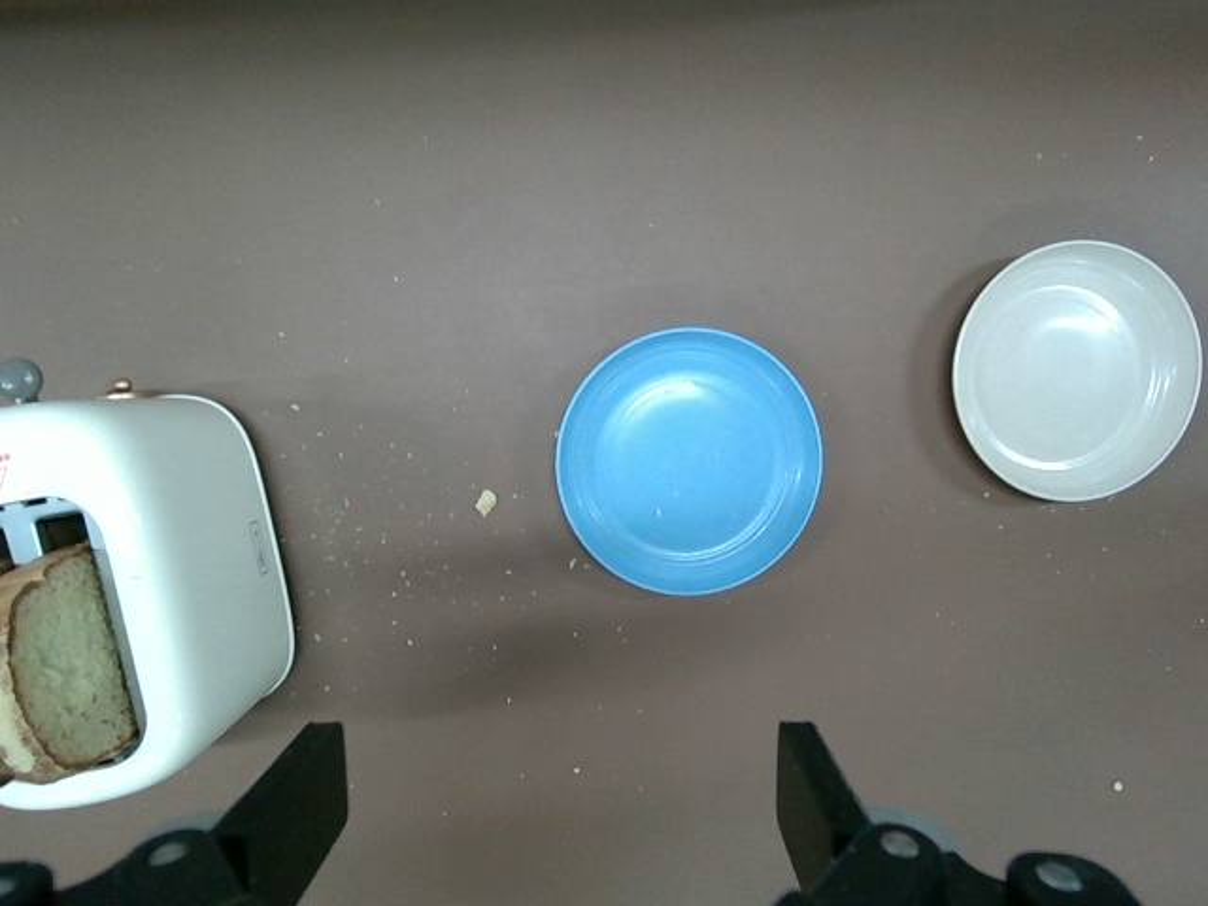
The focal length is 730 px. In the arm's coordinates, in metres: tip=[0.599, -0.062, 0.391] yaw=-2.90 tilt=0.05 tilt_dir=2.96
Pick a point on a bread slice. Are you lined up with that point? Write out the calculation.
Bread slice: at (65, 697)
Going straight down, the gripper lands at: (573, 490)
Offset right in the picture ≈ -0.248 m
Offset up in the picture ≈ -0.069 m
Picture right, in the arm's axes = (cos(yaw), sin(yaw)) = (cos(-2.90), sin(-2.90)) = (-0.971, -0.239)
Picture up, in the arm's axes = (-sin(yaw), cos(yaw)) = (0.239, -0.971)
Move = offset right · picture right + offset up · picture up = -0.248 · (-0.971, -0.239) + (-0.069) · (0.239, -0.971) = (0.224, 0.126) m
Target = tip + move = (0.599, -0.062) + (0.224, 0.126) = (0.823, 0.064) m
Length of the move = √(0.224² + 0.126²) = 0.257 m
Lined up (within 0.02 m)? 0.257 ≥ 0.02, so no
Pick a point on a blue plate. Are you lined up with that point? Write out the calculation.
Blue plate: at (689, 438)
Going straight down, the gripper lands at: (573, 490)
Offset right in the picture ≈ 0.088 m
Offset up in the picture ≈ 0.036 m
Picture right, in the arm's axes = (cos(yaw), sin(yaw)) = (cos(-2.90), sin(-2.90)) = (-0.971, -0.239)
Picture up, in the arm's axes = (-sin(yaw), cos(yaw)) = (0.239, -0.971)
Move = offset right · picture right + offset up · picture up = 0.088 · (-0.971, -0.239) + 0.036 · (0.239, -0.971) = (-0.077, -0.056) m
Target = tip + move = (0.599, -0.062) + (-0.077, -0.056) = (0.522, -0.118) m
Length of the move = √((-0.077)² + (-0.056)²) = 0.095 m
Lined up (within 0.02 m)? 0.095 ≥ 0.02, so no
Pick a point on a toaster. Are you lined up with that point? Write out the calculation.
Toaster: at (144, 476)
Going straight down, the gripper lands at: (573, 490)
Offset right in the picture ≈ -0.232 m
Offset up in the picture ≈ 0.032 m
Picture right, in the arm's axes = (cos(yaw), sin(yaw)) = (cos(-2.90), sin(-2.90)) = (-0.971, -0.239)
Picture up, in the arm's axes = (-sin(yaw), cos(yaw)) = (0.239, -0.971)
Move = offset right · picture right + offset up · picture up = -0.232 · (-0.971, -0.239) + 0.032 · (0.239, -0.971) = (0.233, 0.024) m
Target = tip + move = (0.599, -0.062) + (0.233, 0.024) = (0.832, -0.038) m
Length of the move = √(0.233² + 0.024²) = 0.234 m
Lined up (within 0.02 m)? 0.234 ≥ 0.02, so no
